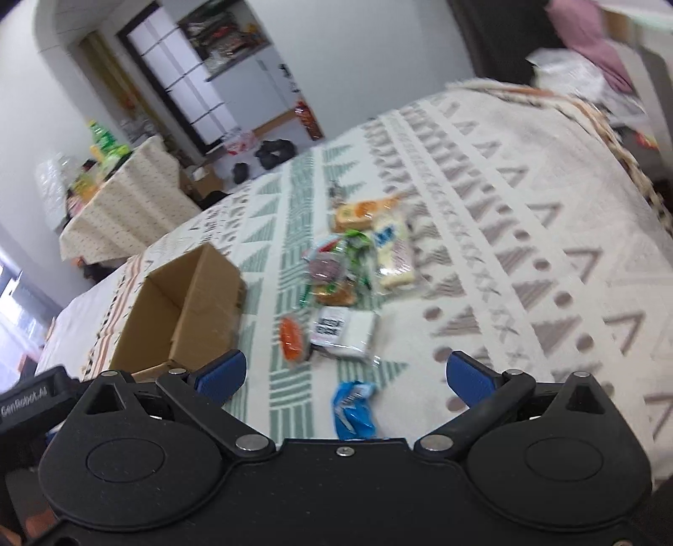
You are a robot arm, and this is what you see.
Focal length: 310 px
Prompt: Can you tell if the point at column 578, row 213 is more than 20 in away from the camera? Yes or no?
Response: No

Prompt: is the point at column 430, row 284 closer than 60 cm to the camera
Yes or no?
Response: Yes

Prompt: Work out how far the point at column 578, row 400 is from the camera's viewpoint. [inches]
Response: 2.7 in

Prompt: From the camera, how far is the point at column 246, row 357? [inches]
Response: 14.2 in

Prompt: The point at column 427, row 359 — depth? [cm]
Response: 26.3 cm

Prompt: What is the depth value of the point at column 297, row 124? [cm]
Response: 232.8 cm

